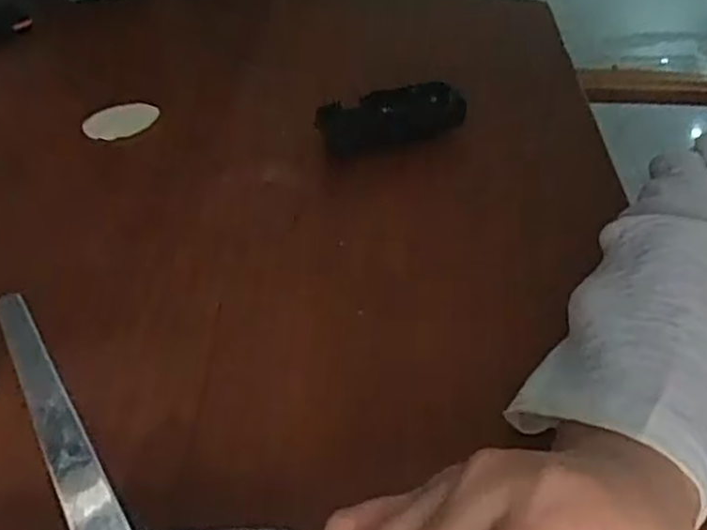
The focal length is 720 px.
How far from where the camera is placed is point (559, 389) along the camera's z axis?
30.5cm

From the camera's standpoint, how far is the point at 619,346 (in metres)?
0.299

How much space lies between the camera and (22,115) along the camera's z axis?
119.1 centimetres

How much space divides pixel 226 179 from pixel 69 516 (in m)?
0.301

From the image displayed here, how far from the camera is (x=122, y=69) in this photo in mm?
1072

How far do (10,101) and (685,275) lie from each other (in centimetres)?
114.2

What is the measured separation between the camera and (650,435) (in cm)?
26.0

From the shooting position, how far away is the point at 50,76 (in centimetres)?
112.8

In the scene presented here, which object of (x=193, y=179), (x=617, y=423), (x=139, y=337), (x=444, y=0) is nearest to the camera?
(x=617, y=423)

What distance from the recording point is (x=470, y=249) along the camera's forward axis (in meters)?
0.530

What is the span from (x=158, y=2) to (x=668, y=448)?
927 mm

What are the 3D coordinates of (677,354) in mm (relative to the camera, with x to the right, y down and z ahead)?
(131, 36, 289)

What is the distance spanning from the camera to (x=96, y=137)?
598 mm

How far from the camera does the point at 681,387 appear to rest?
27.8cm

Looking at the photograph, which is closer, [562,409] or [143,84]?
[562,409]

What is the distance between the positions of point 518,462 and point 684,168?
0.235m

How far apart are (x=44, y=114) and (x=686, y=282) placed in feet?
3.646

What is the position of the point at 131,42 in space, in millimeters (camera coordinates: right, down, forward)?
(-315, -317, 1017)

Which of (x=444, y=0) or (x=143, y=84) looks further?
(x=143, y=84)

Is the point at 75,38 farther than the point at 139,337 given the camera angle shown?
Yes

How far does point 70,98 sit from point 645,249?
103.9 cm

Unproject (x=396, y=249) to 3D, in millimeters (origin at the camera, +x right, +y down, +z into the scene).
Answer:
(31, -11, 516)

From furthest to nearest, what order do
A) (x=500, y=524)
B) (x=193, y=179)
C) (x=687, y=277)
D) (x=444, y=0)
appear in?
(x=444, y=0) → (x=193, y=179) → (x=687, y=277) → (x=500, y=524)
